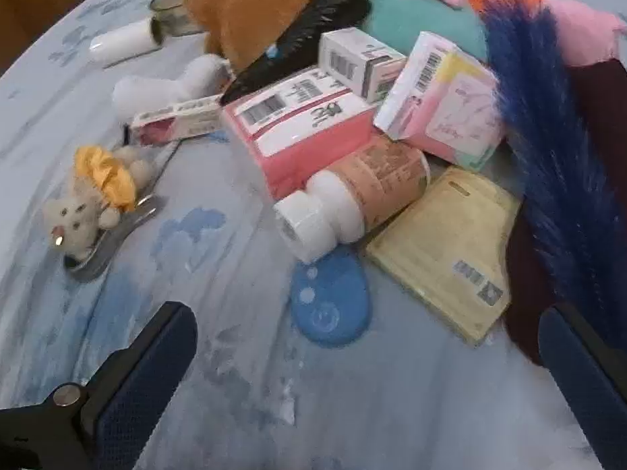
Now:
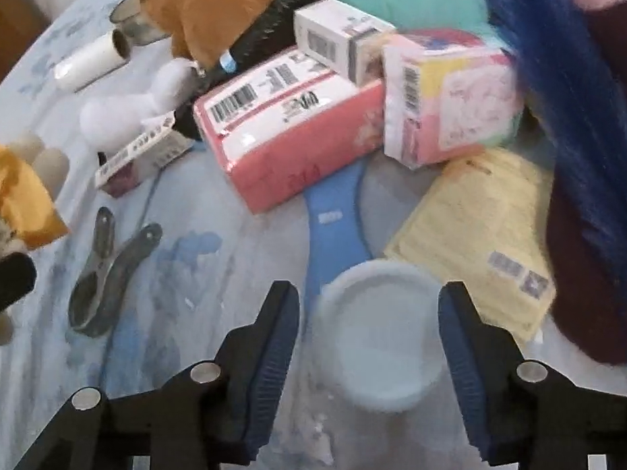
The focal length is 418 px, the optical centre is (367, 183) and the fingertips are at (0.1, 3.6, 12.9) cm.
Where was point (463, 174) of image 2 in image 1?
[445, 192]
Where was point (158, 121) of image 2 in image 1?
[184, 105]
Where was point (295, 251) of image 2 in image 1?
[290, 236]
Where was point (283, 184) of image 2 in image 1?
[295, 180]
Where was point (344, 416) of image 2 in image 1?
[311, 382]
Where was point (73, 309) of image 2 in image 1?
[70, 257]
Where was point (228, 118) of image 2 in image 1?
[260, 122]
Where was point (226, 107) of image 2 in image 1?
[257, 112]
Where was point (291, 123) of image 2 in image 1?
[309, 131]
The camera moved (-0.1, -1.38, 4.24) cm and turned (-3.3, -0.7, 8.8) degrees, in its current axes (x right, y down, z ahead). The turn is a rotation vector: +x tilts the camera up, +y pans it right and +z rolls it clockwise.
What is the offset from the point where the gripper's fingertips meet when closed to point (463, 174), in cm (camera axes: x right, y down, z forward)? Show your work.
Match in image 1: (445, 192)
Lens distortion: small
Corrected for the turn = (445, 192) rotated by (3.3, 0.7, -8.8) degrees = (449, 156)
Disparity in y = 156 - 174 = -18 px
Pixels from centre = 156 - 183 = -27 px
Depth = (focal length · move down - pixels from centre · move ahead) / disparity = (418 · (-1.38) - (-27) · 4.24) / (-18) = (-576.84 - (-114.48)) / (-18) = -462.36 / (-18) = 25.7 cm
Right of the camera = (x - centre x) · depth / focal length = (463 - 367) · 25.7 / 418 = 5.9 cm
Down from the camera = (y - centre y) · depth / focal length = (174 - 183) · 25.7 / 418 = -0.6 cm
From the fingertips = (right, down, depth) - fingertips = (5.9, -0.6, 25.7) - (0.1, 3.6, 12.9) = (5.8, -4.2, 12.8) cm
Between the fingers? no
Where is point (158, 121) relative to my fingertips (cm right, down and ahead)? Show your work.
Match in image 1: (184, 105)
Lens distortion: too large to triangulate
Estimated depth ≈ 30.9 cm
Right of the camera ≈ -17.1 cm
Down from the camera ≈ -5.0 cm
From the fingertips = (right, down, depth) - fingertips = (-17.1, -5.0, 30.9) - (0.1, 3.6, 12.9) = (-17.2, -8.6, 18.0) cm
Between the fingers? no
